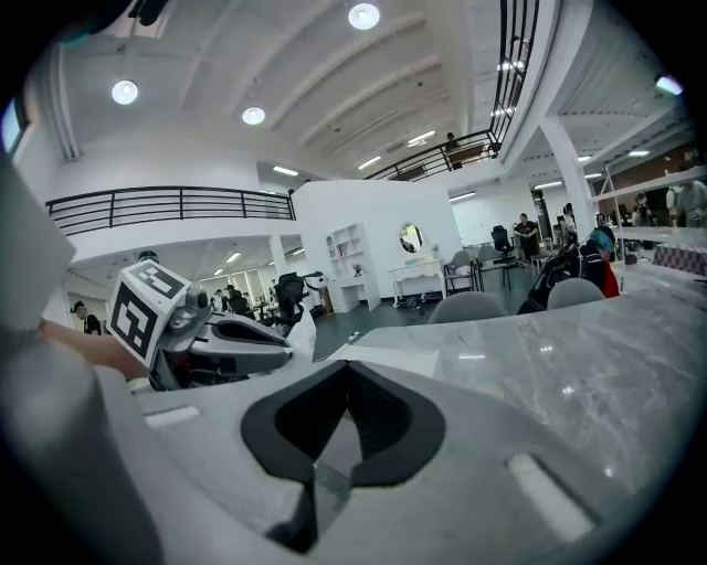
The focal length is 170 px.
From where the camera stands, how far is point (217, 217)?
3.072 meters

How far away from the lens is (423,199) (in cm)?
295.8

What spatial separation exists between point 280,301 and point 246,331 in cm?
252.2

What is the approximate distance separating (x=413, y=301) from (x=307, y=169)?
20.470 feet

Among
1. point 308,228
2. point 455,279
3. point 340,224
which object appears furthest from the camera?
point 308,228

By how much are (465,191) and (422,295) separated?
393.9 centimetres

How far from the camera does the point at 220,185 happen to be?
131.83 inches

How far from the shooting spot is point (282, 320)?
253.4 centimetres

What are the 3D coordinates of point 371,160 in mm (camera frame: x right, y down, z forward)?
(1019, -5743, 7108)

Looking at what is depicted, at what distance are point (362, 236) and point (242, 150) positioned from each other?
15.357ft

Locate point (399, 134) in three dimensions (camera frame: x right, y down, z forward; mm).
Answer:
(2110, -6282, 5762)

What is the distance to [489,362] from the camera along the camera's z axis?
292mm

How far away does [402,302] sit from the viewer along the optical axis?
306.4cm

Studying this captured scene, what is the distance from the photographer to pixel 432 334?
1.681 feet

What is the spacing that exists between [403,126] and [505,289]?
7201 millimetres

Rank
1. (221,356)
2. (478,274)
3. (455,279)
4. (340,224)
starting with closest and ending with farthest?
(221,356)
(478,274)
(455,279)
(340,224)

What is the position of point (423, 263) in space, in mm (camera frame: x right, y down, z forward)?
(1275, -265, 2777)

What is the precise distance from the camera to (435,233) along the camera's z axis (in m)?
2.945

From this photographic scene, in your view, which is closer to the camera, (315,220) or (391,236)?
(391,236)

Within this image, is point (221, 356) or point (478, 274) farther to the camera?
point (478, 274)

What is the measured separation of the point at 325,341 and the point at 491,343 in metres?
2.353

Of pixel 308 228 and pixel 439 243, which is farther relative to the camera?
pixel 308 228

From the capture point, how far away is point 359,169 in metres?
7.700
